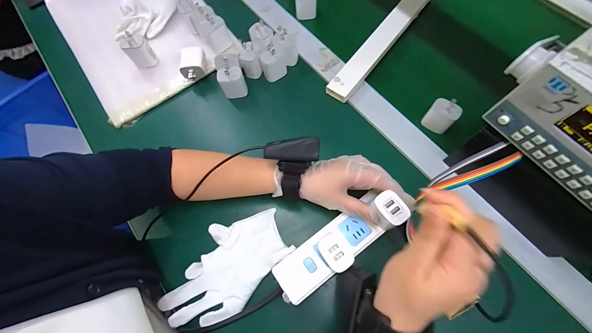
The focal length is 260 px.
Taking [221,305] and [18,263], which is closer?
[18,263]

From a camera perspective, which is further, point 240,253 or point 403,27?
point 403,27

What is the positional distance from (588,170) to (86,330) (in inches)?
17.86

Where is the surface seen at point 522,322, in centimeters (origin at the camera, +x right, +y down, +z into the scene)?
(36.7, 25.3, 41.7)

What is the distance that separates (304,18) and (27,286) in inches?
22.33

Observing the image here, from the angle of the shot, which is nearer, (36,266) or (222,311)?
(36,266)

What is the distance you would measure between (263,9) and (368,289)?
1.803 ft

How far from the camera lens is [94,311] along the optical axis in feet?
0.71

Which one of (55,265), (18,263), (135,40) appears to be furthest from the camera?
(135,40)

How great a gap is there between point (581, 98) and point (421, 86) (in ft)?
1.12

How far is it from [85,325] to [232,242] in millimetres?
180

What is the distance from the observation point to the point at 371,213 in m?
0.32

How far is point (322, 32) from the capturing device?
22.26 inches

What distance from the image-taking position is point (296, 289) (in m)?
0.32

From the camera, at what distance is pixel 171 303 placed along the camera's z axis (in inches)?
13.45

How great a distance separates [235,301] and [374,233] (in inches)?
8.08

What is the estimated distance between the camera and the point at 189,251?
36.9 centimetres

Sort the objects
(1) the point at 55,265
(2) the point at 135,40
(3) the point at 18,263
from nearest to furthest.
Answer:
1. (3) the point at 18,263
2. (1) the point at 55,265
3. (2) the point at 135,40

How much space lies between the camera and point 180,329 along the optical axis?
1.084 feet

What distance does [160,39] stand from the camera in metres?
0.51

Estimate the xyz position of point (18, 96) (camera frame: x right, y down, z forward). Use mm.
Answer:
(-750, -189, 696)

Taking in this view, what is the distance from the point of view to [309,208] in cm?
38.8

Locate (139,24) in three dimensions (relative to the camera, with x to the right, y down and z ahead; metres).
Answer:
(-0.303, -0.275, 0.499)
